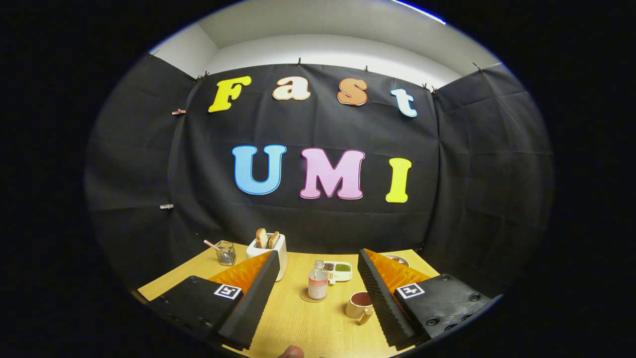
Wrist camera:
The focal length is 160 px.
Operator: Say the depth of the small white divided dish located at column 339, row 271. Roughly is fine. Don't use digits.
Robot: fifty-nine centimetres
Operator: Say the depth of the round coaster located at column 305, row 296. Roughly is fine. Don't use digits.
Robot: forty-two centimetres
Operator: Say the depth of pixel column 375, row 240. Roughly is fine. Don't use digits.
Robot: ninety-one centimetres
